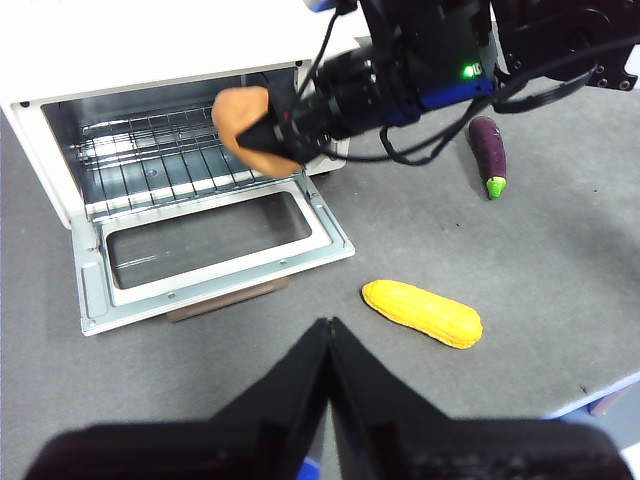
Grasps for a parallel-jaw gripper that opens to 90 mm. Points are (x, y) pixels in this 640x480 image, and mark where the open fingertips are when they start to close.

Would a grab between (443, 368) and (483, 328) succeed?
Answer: No

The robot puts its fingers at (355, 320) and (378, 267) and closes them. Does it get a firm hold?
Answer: No

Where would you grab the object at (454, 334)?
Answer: [[383, 335], [425, 288]]

